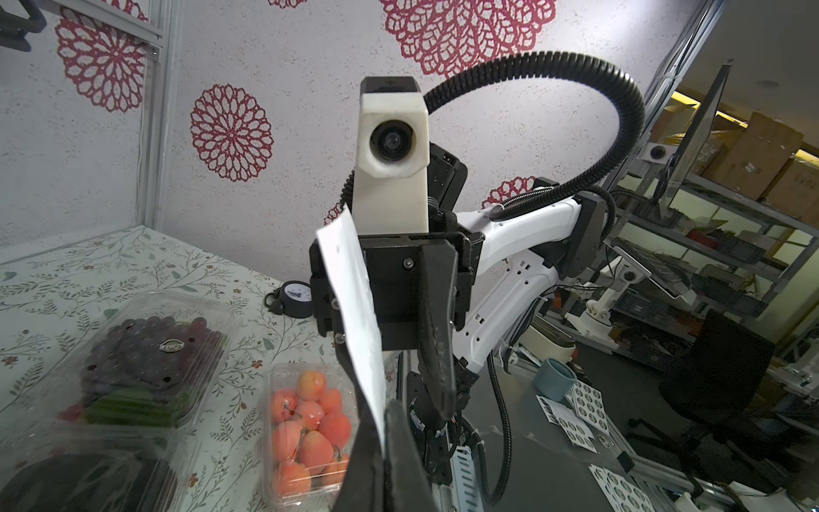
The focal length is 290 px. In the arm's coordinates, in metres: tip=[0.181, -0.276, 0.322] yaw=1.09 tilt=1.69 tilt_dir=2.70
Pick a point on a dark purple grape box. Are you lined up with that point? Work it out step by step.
Dark purple grape box: pixel (150, 350)
Where the gripper would land if it went straight down: below the picture
Offset right in the picture ≈ -0.231 m
Offset up in the picture ≈ 0.221 m
Picture right, in the arm's axes = (cos(yaw), sin(yaw)) = (cos(1.09), sin(1.09)) = (0.462, 0.887)
Picture up, in the arm's axes = (-sin(yaw), cos(yaw)) = (-0.887, 0.462)
Move = offset right × picture right + offset up × picture up = -0.231 × (0.462, 0.887) + 0.221 × (-0.887, 0.462) = (-0.303, -0.103) m
Goal = tip + move = (0.181, -0.276) + (-0.303, -0.103) = (-0.122, -0.379) m
Length of the move = √((-0.303)² + (-0.103)²) = 0.320 m
Lined up (within 0.02 m)? 0.320 ≥ 0.02, so no
